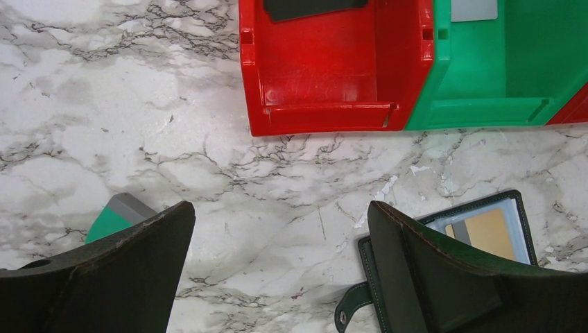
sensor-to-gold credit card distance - 27 cm
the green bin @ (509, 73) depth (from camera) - 26 cm
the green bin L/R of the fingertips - right
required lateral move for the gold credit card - right
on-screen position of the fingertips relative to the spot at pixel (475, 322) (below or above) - above
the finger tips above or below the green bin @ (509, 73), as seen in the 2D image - below
